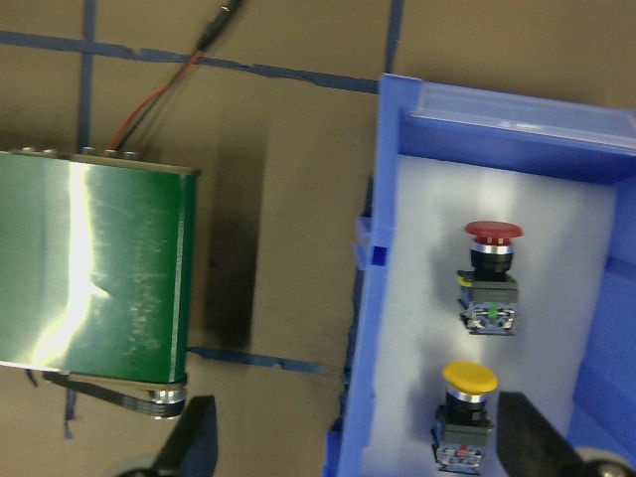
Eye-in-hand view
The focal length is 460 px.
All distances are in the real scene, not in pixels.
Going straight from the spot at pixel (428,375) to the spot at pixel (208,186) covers 23.4 centimeters.
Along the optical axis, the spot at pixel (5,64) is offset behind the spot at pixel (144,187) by 5.8 centimeters.
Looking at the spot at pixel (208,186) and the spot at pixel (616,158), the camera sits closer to the spot at pixel (616,158).
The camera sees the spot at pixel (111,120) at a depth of 37.3 centimeters.
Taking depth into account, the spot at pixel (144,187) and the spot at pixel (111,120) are 10.0 centimeters apart.
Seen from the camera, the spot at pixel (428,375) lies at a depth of 36.7 centimeters.
